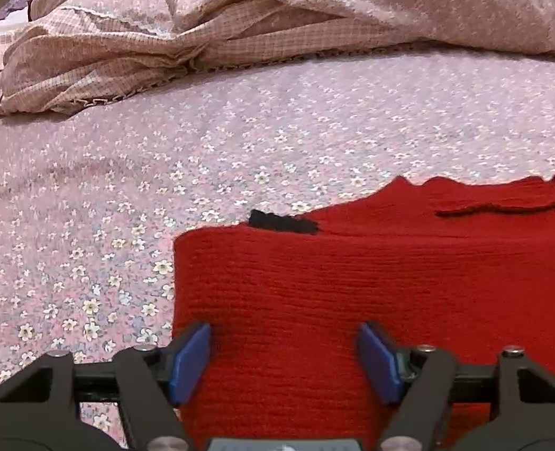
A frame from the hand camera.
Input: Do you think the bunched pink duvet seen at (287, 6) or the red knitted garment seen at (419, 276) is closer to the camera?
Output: red knitted garment
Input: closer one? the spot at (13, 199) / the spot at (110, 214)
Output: spot at (110, 214)
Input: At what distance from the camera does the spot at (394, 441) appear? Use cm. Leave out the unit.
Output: 6.0
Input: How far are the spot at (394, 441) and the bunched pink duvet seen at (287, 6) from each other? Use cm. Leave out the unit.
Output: 50.5
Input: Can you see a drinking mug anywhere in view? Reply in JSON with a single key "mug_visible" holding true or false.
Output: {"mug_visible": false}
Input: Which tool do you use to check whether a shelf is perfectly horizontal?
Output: A spirit level
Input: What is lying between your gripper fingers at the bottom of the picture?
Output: A red knitted garment
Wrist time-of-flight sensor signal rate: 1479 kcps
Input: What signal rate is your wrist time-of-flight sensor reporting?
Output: 1479 kcps
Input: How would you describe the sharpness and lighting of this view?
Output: The lighting is fairly even, but the image is a little soft, with fine detail smoothed away.
